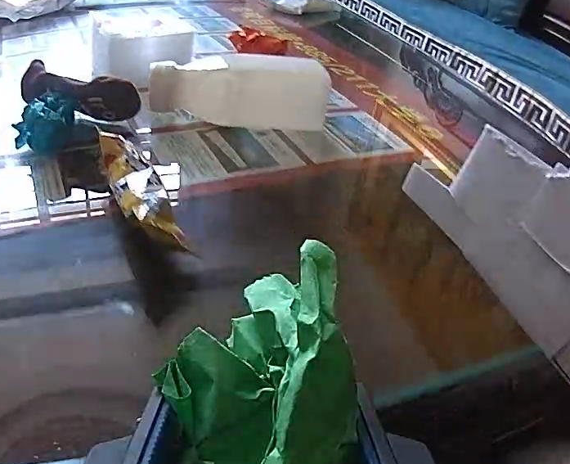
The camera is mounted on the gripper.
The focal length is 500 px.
Query: Quick one: the spot at pixel (514, 251) or the spot at pixel (353, 248), which is farther out from the camera? Reply in plain English.
Result: Farther: the spot at pixel (353, 248)
Query: Tell me the distance between the camera and the spot at pixel (452, 225). Reply in plain English.
Result: Depth: 146 millimetres.
Query: Give me the difference in range between the spot at pixel (178, 199) and the spot at pixel (266, 335), the first being farther. Reply in plain English.
Result: 186 millimetres more distance.
Query: From where this photo was taken, how far away is the spot at pixel (6, 201)? Reply in plain English.
Result: The camera is 278 millimetres from the spot at pixel (6, 201).
Query: Find out if the spot at pixel (399, 245) is farther than 200 millimetres from the camera
Result: Yes
Query: What is the Euclidean distance between the spot at pixel (452, 225) and the spot at pixel (6, 201)? Reply in plain English.
Result: Looks like 259 millimetres.
Query: How far is the spot at pixel (353, 248) located from the spot at pixel (514, 251)? Reply in plain English.
Result: About 162 millimetres.
